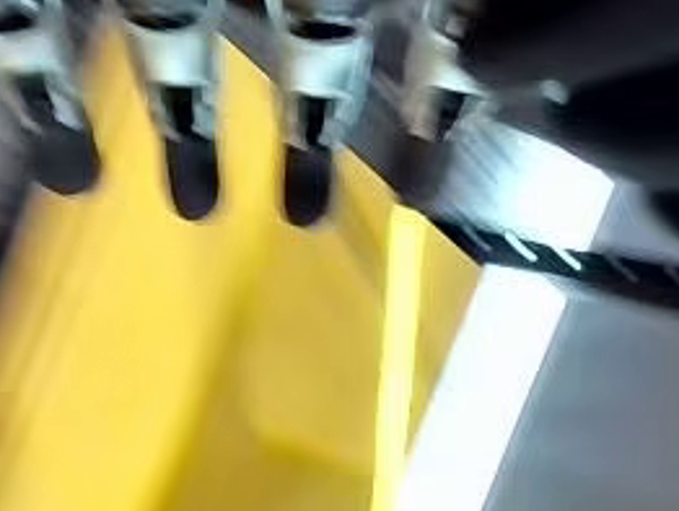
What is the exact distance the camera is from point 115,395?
0.56 m

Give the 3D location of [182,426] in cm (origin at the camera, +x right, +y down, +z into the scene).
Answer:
(-12.2, 13.2, 60.8)

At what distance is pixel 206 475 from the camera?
0.64 metres

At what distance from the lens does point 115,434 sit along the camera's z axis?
562 mm

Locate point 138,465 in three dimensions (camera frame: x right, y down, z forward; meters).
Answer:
(-0.150, 0.156, 0.580)

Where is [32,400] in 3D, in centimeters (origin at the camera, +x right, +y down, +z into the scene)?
(-20.2, 9.4, 51.0)

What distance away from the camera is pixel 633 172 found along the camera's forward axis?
0.328 ft

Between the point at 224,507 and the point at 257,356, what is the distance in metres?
0.13

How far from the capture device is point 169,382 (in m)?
0.59

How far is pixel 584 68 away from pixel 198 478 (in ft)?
1.99

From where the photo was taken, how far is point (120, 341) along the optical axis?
1.816ft

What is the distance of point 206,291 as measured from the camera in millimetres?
606

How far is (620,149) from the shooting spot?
95mm

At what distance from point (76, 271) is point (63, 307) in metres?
0.03

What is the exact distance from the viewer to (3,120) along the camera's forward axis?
641mm
